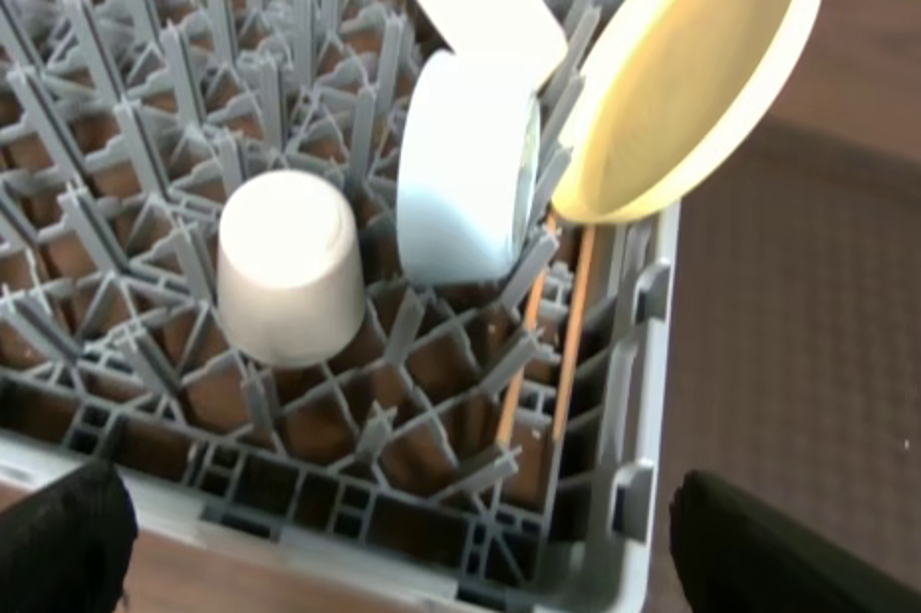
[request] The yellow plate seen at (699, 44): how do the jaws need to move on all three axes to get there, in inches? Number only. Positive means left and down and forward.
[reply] -6.4, -1.1, +11.7
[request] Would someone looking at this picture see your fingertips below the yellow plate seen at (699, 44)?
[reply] yes
